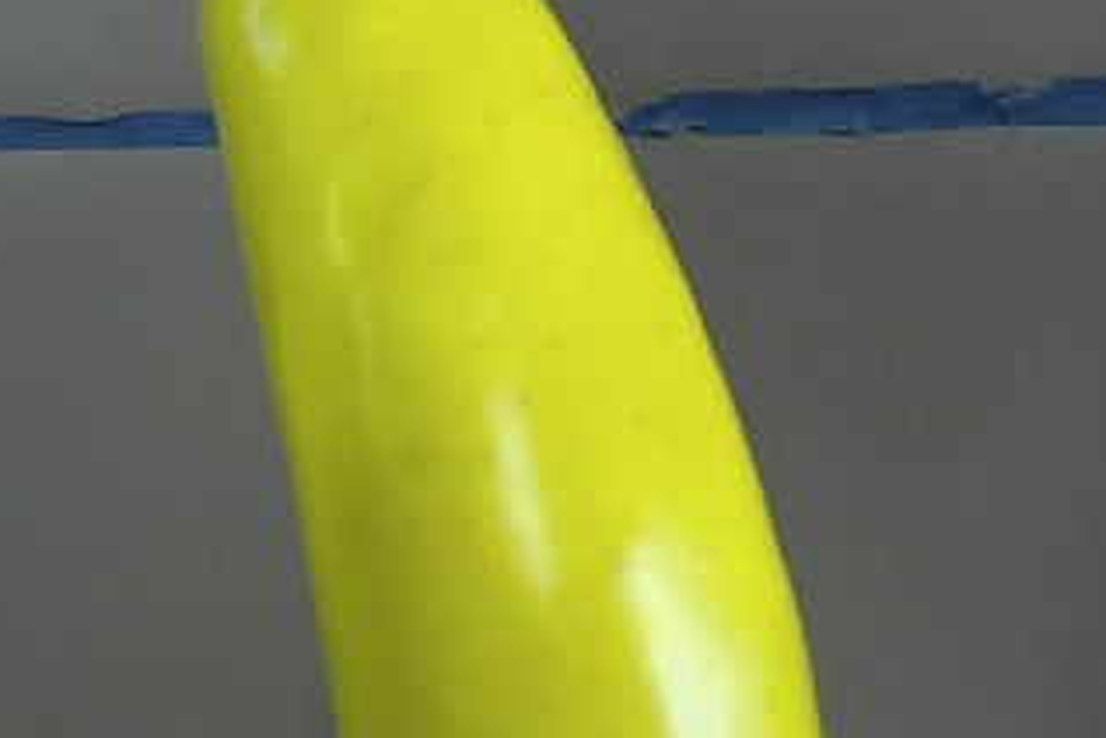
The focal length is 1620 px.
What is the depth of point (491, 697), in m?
0.12
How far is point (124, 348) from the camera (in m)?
0.40
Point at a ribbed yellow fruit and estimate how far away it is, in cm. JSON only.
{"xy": [547, 571], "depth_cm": 11.6}
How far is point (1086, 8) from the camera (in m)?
0.32
